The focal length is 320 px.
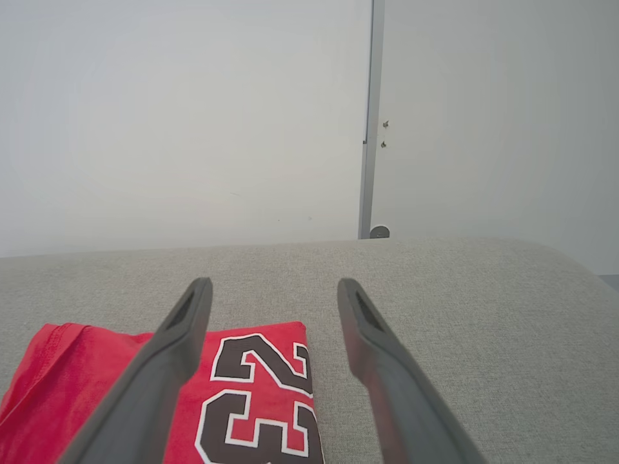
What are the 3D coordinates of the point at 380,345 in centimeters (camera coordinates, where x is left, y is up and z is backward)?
(-1.8, -2.9, -8.2)

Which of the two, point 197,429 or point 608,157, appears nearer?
point 197,429

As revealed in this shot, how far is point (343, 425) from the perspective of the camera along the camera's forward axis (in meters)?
0.220

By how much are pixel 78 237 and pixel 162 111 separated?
360mm

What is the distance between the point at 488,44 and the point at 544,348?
1.791ft

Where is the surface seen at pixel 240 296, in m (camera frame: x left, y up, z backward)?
(0.078, -0.072, -0.345)

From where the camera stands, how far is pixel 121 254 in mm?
464

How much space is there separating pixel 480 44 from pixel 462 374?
1.928 feet

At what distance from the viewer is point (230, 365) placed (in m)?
0.210

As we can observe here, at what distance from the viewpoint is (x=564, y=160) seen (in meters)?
0.701

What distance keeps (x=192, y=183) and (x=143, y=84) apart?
19.3 centimetres

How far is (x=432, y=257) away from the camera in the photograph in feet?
1.398

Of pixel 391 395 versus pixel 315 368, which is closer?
pixel 391 395

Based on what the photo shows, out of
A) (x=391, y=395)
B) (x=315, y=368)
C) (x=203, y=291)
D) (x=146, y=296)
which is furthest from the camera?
(x=146, y=296)

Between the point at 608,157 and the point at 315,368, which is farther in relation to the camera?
the point at 608,157

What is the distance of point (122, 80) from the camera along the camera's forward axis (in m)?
0.543

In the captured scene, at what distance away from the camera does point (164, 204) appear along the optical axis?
64.1 cm

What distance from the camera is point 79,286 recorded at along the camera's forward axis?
0.376 meters

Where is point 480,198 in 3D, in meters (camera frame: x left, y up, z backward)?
(-0.363, 0.072, -0.729)

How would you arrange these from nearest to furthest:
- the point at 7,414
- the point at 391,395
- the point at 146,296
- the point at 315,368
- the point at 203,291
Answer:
1. the point at 391,395
2. the point at 203,291
3. the point at 7,414
4. the point at 315,368
5. the point at 146,296

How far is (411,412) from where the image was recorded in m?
0.066

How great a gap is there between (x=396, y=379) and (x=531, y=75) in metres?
0.748

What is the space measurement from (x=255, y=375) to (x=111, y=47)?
60.5 centimetres
